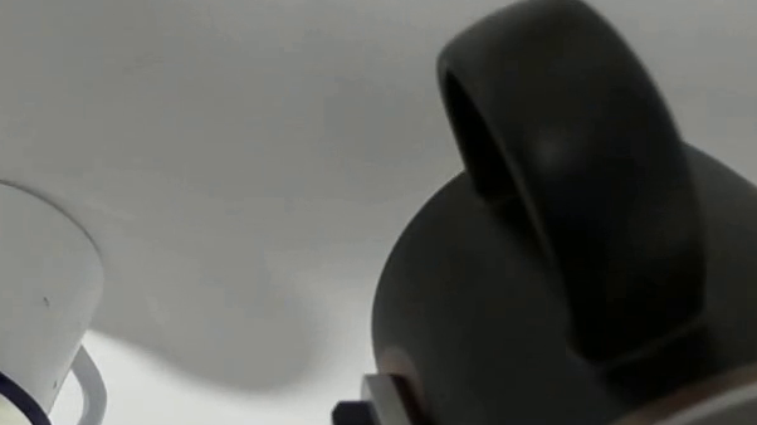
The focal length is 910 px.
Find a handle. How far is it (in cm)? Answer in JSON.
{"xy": [569, 143], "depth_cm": 11.2}
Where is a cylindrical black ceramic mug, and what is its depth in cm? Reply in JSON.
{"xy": [635, 332], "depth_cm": 11.6}
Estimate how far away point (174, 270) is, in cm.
35.1
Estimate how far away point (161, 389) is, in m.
0.420
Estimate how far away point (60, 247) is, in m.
0.331
